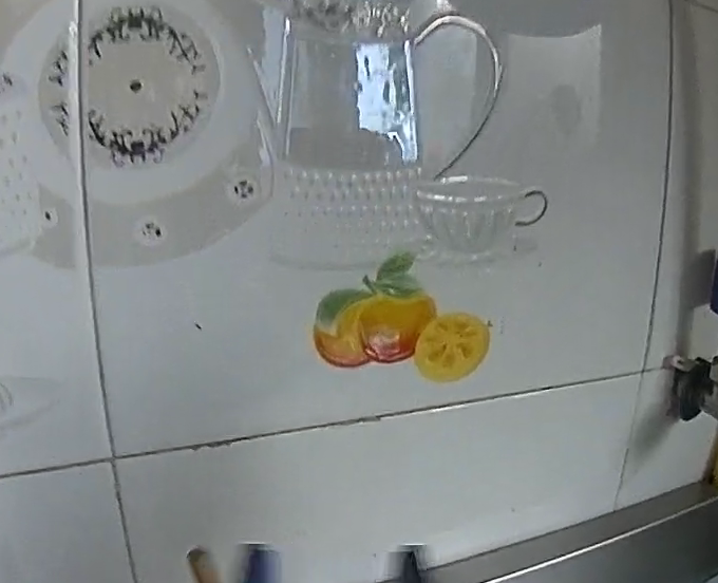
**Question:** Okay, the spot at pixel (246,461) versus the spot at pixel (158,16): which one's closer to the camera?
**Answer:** The spot at pixel (158,16)

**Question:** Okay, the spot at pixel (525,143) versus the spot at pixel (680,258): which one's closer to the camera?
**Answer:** The spot at pixel (525,143)

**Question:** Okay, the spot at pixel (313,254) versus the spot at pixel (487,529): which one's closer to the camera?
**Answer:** The spot at pixel (313,254)

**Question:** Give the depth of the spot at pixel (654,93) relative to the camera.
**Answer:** 358 mm

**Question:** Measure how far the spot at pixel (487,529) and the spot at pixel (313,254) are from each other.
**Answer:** 211 mm

